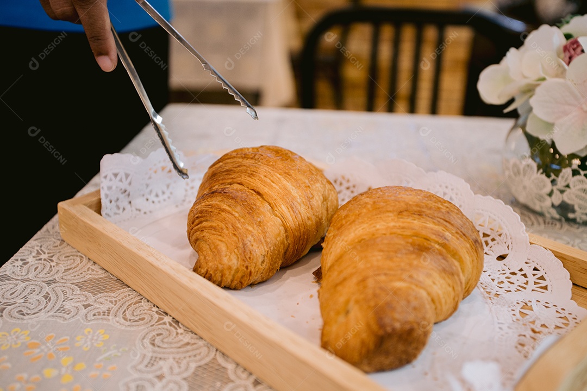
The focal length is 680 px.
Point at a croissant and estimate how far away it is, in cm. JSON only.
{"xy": [394, 274], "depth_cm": 43.3}
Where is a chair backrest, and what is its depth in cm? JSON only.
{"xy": [396, 20], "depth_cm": 105.8}
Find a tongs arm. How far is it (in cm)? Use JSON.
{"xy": [150, 108], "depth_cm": 52.7}
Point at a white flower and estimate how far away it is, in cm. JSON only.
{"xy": [524, 68], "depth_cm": 60.2}
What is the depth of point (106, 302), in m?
0.495
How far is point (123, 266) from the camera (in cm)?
51.2
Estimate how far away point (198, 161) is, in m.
0.645
